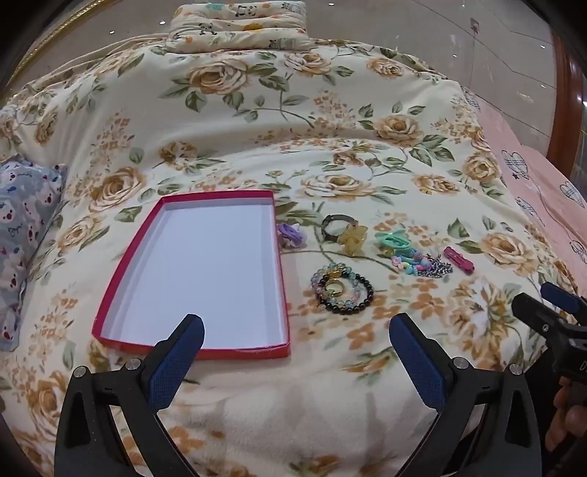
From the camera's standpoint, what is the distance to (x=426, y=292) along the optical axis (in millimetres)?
236

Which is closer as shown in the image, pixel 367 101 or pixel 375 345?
pixel 375 345

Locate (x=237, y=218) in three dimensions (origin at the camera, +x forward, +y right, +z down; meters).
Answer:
(0.362, -0.098, -0.054)

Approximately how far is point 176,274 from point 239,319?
110 mm

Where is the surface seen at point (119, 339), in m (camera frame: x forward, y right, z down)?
(0.180, -0.199, 0.099)

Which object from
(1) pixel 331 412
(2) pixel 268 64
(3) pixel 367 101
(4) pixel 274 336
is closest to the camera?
(1) pixel 331 412

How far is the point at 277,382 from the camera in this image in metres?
0.176

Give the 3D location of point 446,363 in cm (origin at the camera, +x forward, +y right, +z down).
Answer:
(6.3, 5.5, 4.2)

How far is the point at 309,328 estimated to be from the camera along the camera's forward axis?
0.717ft

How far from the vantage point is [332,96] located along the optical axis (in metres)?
0.558

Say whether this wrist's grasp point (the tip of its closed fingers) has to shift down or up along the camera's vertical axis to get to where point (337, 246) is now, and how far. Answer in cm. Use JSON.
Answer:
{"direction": "up", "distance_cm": 4.1}

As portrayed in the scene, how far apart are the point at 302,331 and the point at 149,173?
533mm

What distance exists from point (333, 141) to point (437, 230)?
1.336 ft

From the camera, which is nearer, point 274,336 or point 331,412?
point 331,412

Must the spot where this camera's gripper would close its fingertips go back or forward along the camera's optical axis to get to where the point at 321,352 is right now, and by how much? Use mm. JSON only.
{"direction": "forward", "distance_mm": 66}

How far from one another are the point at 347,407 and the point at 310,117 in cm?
65.4

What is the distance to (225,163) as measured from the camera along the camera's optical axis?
0.517 m

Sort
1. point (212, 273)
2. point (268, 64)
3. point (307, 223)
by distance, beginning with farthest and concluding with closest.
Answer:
1. point (268, 64)
2. point (307, 223)
3. point (212, 273)

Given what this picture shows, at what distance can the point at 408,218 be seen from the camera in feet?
1.187

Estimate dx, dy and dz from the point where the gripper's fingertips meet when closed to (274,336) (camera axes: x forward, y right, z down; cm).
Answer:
(8.3, -2.3, 5.0)

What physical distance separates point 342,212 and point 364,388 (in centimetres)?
28.5

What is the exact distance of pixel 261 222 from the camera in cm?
35.5

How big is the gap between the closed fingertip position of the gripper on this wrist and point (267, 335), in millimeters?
102

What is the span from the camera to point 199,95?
1.457 ft

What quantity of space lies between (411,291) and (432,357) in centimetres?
19.2

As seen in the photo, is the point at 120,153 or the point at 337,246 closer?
the point at 337,246

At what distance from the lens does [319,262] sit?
289mm
